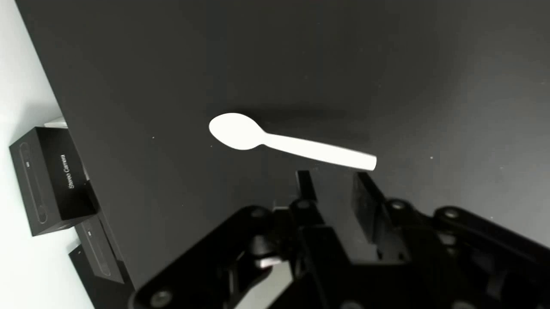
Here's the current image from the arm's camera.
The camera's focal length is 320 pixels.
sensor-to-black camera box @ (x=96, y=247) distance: 726 millimetres
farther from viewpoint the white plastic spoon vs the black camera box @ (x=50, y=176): The black camera box
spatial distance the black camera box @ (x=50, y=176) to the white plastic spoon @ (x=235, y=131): 533 millimetres
